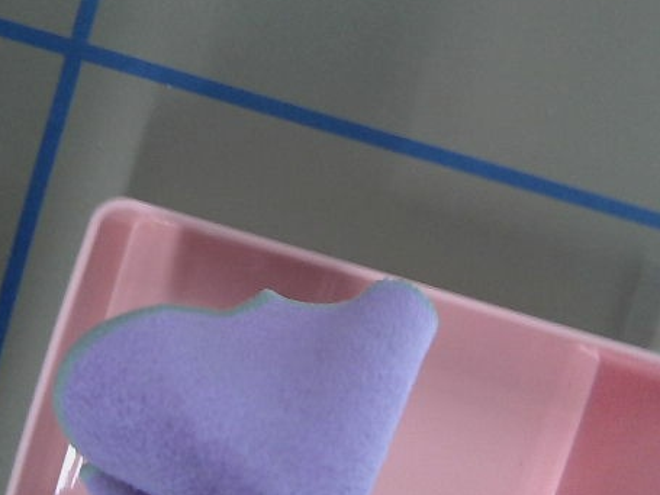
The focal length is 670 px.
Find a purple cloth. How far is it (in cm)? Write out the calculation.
Pixel: (257, 421)
Edge pixels: (67, 436), (393, 436)
Apparent span = 393 - 67 = 326 px
True span ≈ 8.6 cm
Distance from the camera = focal length · true span / apparent span = 670 · 8.6 / 326 = 17.7 cm
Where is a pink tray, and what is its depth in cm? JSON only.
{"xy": [506, 389], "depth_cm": 41.8}
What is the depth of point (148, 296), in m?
0.395
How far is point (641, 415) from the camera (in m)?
0.387
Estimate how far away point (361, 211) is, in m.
0.407
